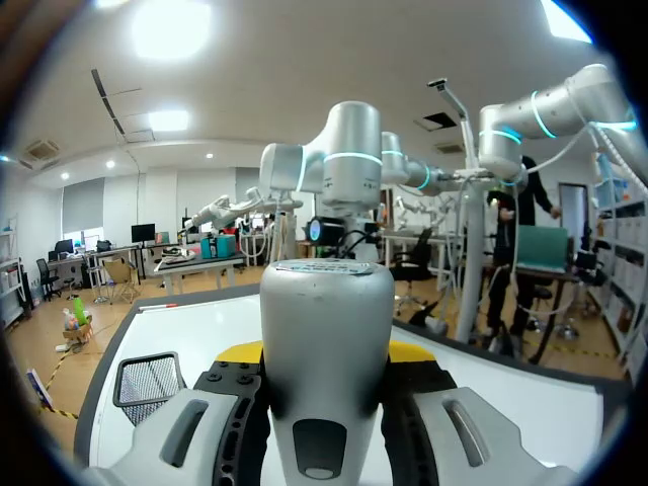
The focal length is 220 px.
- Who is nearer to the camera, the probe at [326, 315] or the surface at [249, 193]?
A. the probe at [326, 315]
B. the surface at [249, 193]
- A
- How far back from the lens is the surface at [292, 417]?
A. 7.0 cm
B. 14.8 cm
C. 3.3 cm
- A
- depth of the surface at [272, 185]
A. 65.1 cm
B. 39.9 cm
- B
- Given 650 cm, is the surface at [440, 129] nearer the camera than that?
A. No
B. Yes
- B
